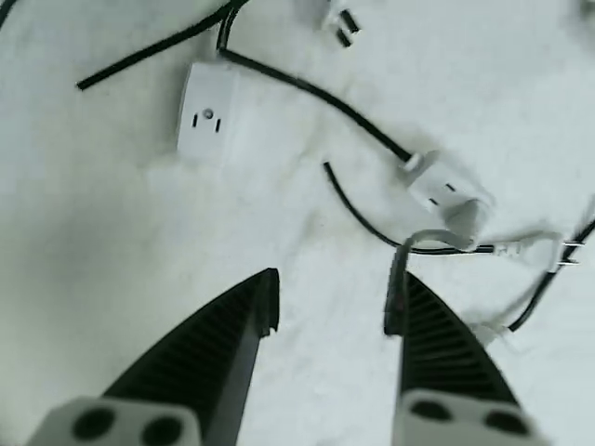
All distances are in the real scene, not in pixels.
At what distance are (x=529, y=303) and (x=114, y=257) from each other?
10.22 inches

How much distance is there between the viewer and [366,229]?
0.256 meters

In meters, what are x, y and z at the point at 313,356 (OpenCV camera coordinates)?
(0.005, 0.085, 0.268)

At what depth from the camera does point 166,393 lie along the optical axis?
3.25 inches

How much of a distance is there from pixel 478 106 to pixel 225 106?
0.146 m

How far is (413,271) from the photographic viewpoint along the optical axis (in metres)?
0.263

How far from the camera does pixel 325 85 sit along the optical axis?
0.785ft

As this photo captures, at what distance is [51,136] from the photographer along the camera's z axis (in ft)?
0.769

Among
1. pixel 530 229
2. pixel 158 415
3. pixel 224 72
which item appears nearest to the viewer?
pixel 158 415

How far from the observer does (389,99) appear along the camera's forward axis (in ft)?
0.798

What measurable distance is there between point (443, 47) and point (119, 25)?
17.9cm

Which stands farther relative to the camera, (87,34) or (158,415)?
(87,34)

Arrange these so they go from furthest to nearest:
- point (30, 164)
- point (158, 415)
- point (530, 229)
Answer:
1. point (530, 229)
2. point (30, 164)
3. point (158, 415)

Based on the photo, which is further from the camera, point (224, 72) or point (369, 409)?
point (369, 409)

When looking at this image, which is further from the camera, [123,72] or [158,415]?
[123,72]

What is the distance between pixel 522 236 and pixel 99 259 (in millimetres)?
258

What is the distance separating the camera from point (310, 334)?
265 mm

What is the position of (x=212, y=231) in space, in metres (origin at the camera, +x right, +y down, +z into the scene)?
(-0.056, 0.005, 0.250)

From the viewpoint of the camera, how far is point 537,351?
0.279 metres

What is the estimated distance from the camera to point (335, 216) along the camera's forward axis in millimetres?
254

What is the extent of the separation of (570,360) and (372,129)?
0.674ft

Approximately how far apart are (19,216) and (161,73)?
0.116 m

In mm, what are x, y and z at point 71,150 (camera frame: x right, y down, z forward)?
(-132, -41, 236)
